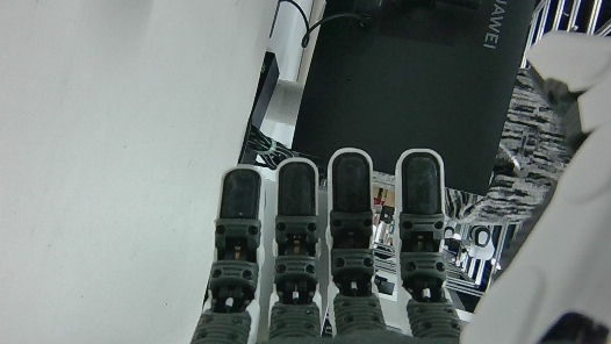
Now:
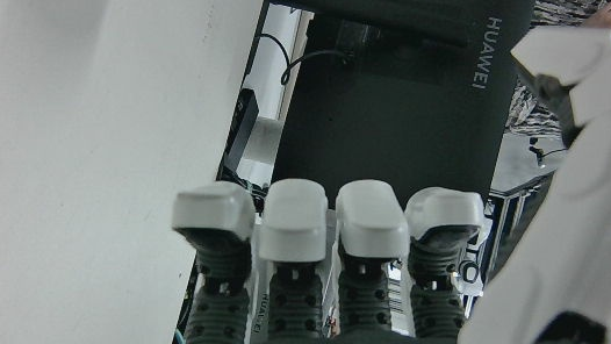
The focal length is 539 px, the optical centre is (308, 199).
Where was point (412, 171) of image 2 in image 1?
[424, 132]
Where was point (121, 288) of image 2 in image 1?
[168, 226]
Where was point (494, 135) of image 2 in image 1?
[503, 95]
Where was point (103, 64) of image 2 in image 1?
[156, 24]
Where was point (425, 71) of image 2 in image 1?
[439, 32]
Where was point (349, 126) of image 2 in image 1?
[366, 85]
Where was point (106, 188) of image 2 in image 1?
[157, 135]
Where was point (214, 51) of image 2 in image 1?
[244, 14]
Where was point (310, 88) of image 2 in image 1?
[329, 50]
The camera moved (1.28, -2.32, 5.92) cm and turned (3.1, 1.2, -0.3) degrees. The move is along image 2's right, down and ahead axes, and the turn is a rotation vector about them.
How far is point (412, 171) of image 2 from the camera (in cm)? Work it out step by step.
Same point in image 1: (424, 132)
Lens distortion: small
Without the rotation = (424, 132) rotated by (-3.1, -1.2, 0.3) degrees = (412, 162)
Shift in y = 162 - 171 = -9 px, too small to triangulate
Depth ≈ 76.1 cm
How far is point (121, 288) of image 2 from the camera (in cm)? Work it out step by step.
Same point in image 1: (168, 226)
Lens distortion: small
Without the rotation = (168, 226) rotated by (-3.1, -1.2, 0.3) degrees = (155, 255)
Shift in x = 155 - 121 = 34 px
Pixels from centre = 155 - 308 = -153 px
Depth = (focal length · move right - pixels from centre · move ahead) / shift = (539 · 1.28 - (-153) · 5.92) / 34 = (689.92 - (-905.76)) / 34 = 1595.68 / 34 = 46.9 cm
